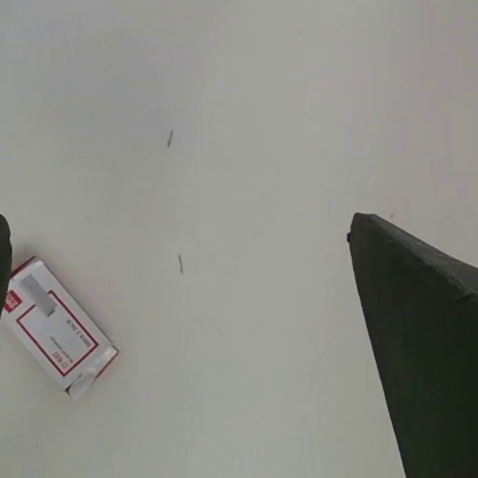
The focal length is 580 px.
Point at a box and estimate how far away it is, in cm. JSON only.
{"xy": [59, 333], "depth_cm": 34.3}
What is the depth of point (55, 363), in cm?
33.8
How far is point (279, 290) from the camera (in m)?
0.390
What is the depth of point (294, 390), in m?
0.371
